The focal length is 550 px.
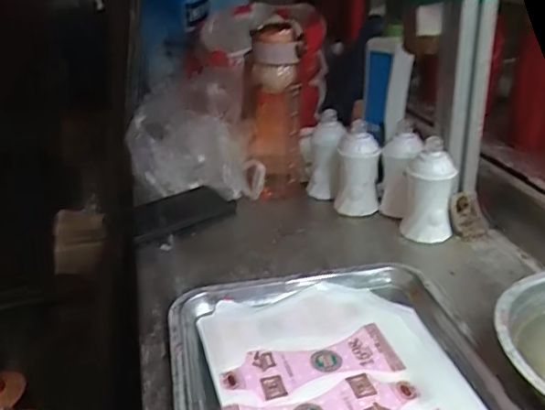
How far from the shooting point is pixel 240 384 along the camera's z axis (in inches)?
17.62

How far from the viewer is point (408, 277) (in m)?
0.550

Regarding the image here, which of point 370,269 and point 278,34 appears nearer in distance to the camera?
point 370,269

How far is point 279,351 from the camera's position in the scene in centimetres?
48.2

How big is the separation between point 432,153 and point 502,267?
14.9cm

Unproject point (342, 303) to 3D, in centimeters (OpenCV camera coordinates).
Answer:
(6.9, 9.7, 54.2)

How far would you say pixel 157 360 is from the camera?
0.472 m

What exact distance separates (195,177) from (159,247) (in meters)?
0.151

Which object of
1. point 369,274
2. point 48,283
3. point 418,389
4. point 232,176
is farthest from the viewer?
point 48,283

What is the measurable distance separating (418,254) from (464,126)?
16.3cm

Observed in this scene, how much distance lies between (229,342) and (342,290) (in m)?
0.130

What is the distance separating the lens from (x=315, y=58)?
94.9 cm

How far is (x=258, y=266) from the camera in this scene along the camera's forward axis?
636mm

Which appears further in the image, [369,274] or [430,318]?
[369,274]

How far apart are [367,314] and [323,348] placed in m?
0.062

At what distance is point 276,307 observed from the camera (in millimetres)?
539

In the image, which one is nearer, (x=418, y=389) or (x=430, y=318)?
(x=418, y=389)

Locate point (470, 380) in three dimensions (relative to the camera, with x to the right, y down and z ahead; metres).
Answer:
(0.164, 0.145, 0.453)

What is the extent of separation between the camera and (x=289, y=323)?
0.521 meters

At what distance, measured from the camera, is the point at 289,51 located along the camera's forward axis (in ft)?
2.263

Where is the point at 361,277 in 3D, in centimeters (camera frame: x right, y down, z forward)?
(9.1, 7.5, 56.1)

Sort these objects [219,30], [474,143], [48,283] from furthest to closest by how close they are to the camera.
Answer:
[48,283] > [219,30] > [474,143]

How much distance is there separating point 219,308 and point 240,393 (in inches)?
4.31
